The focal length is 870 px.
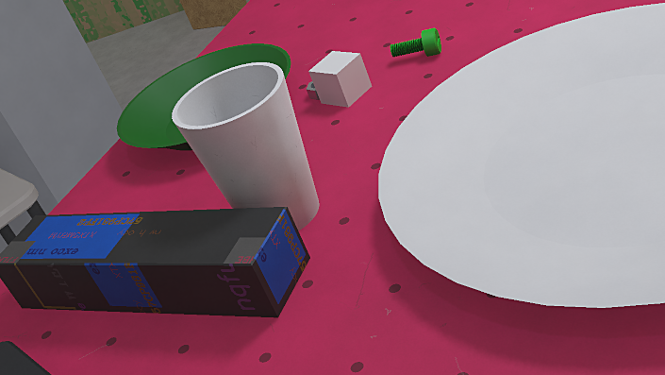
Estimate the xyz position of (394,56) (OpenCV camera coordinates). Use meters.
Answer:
(0.045, -0.096, 0.634)

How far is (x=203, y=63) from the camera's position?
0.71 m

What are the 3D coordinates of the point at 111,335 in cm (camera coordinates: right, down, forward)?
(-12.3, 8.3, 48.8)

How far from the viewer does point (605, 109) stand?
1.631 feet

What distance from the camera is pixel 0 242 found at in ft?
7.68

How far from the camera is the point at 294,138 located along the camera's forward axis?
486mm

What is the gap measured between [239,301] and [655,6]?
1.022 ft

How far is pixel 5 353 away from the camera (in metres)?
0.49

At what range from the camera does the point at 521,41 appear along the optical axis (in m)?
0.56

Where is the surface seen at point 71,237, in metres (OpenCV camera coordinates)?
(-0.154, 0.029, 0.513)

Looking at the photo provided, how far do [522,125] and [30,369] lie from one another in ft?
1.01

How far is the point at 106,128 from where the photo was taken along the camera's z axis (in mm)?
2251

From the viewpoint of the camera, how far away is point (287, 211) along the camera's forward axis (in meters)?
0.46

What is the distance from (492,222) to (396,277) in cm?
5.7

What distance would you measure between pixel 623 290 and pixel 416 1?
40.5 cm

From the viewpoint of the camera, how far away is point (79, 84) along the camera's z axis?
7.133 feet

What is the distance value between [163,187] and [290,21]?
23.7 centimetres
